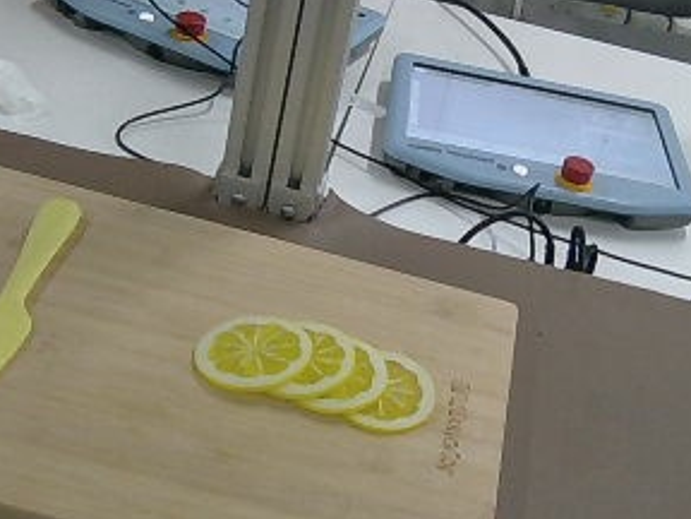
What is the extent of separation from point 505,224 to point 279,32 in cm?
35.6

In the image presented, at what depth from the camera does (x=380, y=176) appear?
0.991 metres

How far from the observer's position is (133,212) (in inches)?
26.50

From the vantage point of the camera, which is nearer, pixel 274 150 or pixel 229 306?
pixel 229 306

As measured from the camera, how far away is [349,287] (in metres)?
0.650

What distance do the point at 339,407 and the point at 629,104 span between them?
70.0cm

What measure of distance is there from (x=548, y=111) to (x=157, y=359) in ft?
2.078

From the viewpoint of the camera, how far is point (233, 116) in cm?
68.3

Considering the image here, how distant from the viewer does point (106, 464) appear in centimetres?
51.6

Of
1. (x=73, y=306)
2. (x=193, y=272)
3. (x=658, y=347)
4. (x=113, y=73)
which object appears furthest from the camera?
(x=113, y=73)

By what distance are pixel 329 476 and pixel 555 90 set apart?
2.304 feet

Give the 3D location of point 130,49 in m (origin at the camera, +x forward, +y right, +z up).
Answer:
(1.102, -0.211, 0.207)

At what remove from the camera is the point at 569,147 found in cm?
104.3

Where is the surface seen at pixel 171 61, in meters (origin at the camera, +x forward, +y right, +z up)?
(1.088, -0.169, 0.193)

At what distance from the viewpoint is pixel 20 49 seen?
1.062 meters

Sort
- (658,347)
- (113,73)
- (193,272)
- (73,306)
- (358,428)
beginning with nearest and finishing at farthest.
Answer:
(358,428) → (73,306) → (193,272) → (658,347) → (113,73)

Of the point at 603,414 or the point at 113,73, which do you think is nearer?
the point at 603,414

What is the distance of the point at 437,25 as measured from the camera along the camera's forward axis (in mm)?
1281

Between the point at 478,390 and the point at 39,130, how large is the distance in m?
0.509

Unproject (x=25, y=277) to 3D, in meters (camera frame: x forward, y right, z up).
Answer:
(0.602, -0.167, -0.009)

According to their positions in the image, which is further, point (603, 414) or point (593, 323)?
point (593, 323)

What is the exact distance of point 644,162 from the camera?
104.8 cm

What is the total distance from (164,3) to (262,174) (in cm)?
49.9
